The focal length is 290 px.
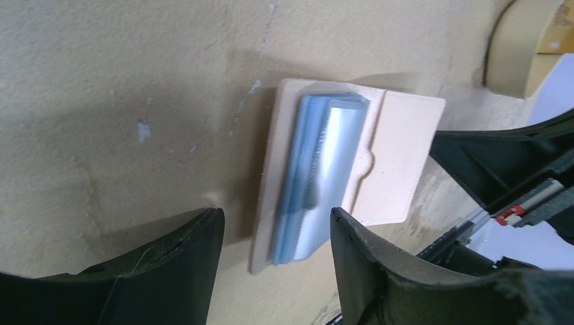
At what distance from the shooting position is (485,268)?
1.399 ft

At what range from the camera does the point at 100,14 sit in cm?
9.3

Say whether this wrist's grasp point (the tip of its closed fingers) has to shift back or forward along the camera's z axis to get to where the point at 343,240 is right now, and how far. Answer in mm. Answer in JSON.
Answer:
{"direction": "back", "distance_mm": 36}

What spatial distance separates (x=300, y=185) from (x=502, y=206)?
18.0cm

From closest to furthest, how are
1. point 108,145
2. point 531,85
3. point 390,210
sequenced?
point 108,145 < point 390,210 < point 531,85

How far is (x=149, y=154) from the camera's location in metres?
0.12

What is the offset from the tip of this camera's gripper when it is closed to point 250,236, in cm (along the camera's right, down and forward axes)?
(-1.7, 1.8, 2.8)

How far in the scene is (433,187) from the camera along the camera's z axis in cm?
35.5

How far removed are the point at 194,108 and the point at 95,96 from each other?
1.42 inches

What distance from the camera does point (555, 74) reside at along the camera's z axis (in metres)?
0.54

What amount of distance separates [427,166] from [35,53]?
325 mm

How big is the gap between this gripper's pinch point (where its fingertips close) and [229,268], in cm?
5.4

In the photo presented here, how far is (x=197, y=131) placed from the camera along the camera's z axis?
0.13 metres

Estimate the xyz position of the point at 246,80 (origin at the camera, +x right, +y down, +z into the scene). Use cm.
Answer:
(-2.1, -4.0, 13.6)

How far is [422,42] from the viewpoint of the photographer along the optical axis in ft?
0.72

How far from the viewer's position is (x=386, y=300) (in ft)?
0.21

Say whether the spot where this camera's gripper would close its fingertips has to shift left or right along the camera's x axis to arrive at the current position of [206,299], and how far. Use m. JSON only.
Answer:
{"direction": "left", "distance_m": 0.027}

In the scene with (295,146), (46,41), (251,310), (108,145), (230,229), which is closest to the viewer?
(46,41)

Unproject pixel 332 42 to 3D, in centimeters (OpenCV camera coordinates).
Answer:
(2.3, -6.8, 16.2)

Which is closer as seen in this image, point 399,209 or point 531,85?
point 399,209

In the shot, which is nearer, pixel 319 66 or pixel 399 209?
pixel 319 66

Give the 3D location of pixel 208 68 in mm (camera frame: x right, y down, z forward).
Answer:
(-35, -41, 122)

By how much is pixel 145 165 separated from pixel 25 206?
0.04 m

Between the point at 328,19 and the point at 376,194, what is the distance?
0.12 metres

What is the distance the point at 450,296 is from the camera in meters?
0.04

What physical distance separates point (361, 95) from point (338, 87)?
0.059ft
